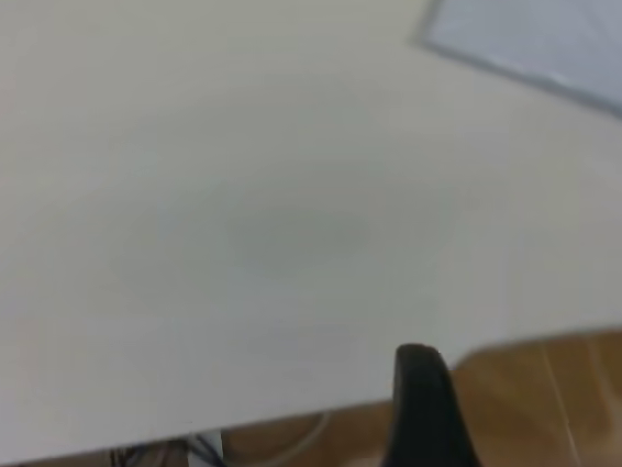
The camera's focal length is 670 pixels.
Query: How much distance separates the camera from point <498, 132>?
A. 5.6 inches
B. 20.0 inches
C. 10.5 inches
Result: B
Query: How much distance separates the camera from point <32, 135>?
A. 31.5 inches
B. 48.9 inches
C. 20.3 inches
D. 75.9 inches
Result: C
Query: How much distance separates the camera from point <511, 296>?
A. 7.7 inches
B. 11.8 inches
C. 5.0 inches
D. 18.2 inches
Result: D
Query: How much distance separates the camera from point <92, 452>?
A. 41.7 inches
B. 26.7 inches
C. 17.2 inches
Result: C
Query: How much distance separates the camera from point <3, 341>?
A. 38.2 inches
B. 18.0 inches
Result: B
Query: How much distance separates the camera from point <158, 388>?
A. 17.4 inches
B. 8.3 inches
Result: A
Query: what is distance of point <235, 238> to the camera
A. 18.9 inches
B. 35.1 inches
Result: A
